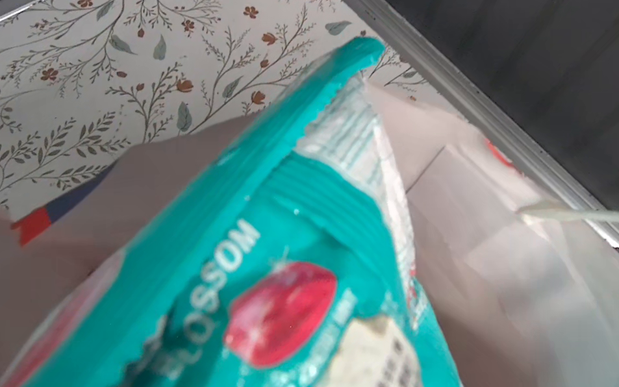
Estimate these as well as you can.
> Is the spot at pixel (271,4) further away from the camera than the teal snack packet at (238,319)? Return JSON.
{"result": true}
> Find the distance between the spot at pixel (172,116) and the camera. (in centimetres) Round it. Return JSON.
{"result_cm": 42}
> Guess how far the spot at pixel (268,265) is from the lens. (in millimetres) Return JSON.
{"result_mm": 66}
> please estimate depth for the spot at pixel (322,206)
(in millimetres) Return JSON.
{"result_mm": 74}
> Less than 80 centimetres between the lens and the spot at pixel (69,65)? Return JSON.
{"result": true}
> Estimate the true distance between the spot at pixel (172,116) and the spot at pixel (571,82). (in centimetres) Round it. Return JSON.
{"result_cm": 41}
